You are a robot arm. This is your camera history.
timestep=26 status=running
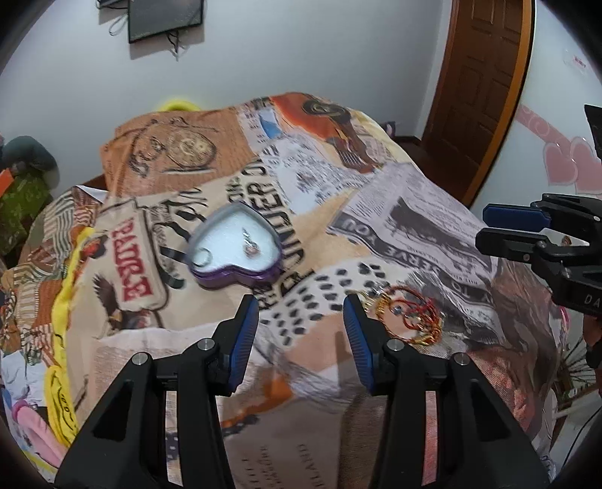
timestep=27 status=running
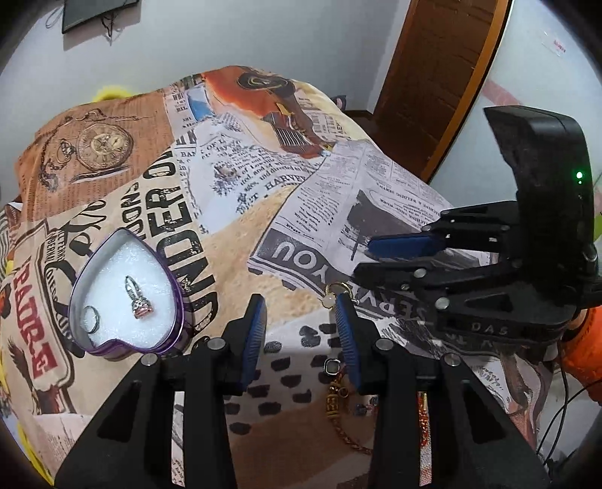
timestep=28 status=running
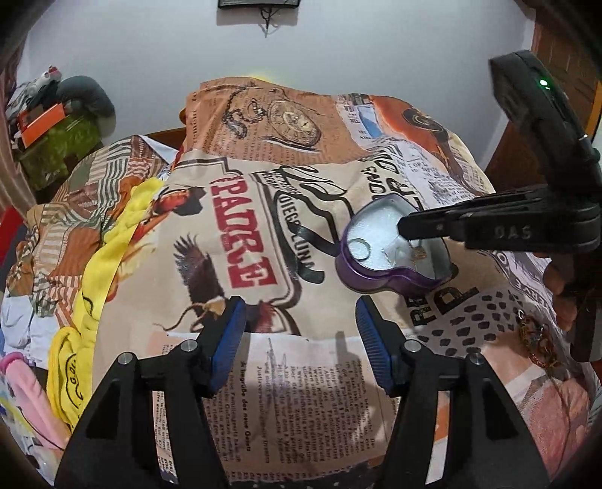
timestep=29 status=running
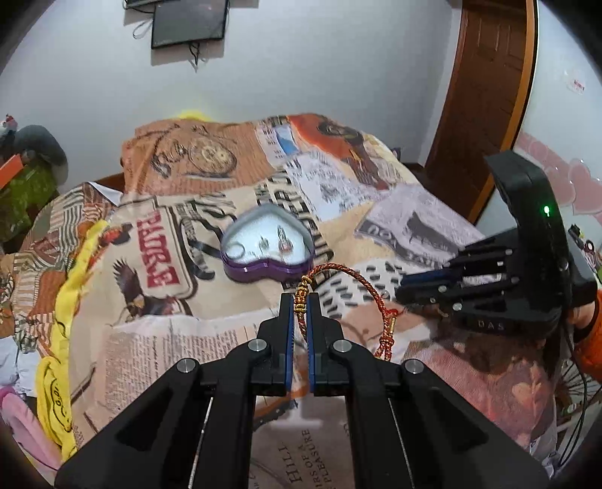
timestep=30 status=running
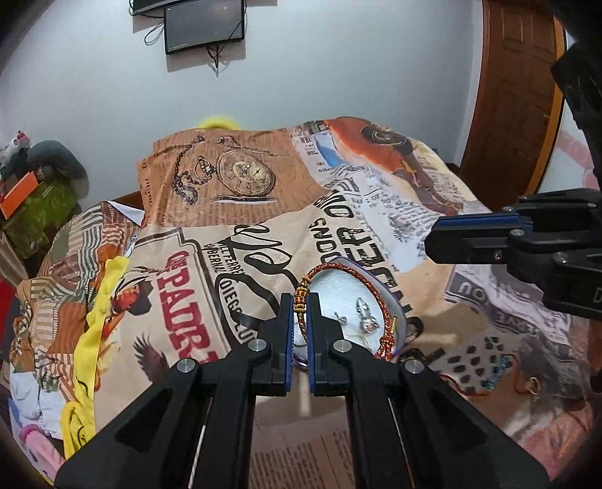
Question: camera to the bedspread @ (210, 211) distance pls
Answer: 38.5 cm

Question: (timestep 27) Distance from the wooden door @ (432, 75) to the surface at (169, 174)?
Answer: 194.2 cm

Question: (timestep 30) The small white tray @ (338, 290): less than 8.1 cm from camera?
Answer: no

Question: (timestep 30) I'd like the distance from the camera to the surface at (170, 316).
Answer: 17.9 cm

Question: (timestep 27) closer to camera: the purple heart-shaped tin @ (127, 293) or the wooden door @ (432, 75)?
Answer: the purple heart-shaped tin

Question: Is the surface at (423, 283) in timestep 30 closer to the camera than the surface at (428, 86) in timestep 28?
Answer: yes

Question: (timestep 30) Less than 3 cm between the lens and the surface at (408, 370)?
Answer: no

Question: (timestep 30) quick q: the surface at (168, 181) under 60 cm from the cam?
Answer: yes

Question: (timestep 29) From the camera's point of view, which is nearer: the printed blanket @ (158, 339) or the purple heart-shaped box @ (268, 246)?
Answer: the printed blanket

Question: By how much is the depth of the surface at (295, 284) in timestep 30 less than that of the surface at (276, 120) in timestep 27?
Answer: 22.3 cm

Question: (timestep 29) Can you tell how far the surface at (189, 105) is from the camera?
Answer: 104.3 cm

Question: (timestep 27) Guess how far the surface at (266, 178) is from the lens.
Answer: 21.7 cm

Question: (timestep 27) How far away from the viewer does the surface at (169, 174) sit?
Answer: 22.4 cm

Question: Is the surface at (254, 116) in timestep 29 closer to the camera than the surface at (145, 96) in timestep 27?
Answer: no

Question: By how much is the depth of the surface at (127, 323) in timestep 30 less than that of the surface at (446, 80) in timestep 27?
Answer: 97.1 cm

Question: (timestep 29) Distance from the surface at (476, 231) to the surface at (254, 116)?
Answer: 134.2 cm

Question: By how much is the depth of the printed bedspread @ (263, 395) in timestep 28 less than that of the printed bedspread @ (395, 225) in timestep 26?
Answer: 16.6 cm

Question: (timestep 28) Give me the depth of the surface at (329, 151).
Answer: 45.9 cm

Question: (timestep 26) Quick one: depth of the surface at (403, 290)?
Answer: 19.7 cm

